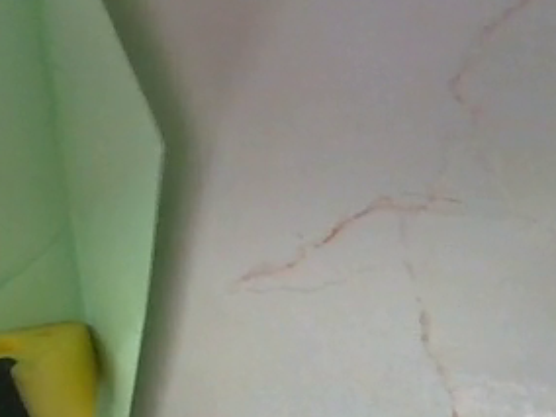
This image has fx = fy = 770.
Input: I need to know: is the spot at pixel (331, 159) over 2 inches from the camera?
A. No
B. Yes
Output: B
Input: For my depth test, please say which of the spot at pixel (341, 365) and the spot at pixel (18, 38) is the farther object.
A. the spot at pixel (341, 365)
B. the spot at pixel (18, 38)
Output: B
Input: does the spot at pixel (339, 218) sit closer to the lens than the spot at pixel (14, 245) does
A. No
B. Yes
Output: B
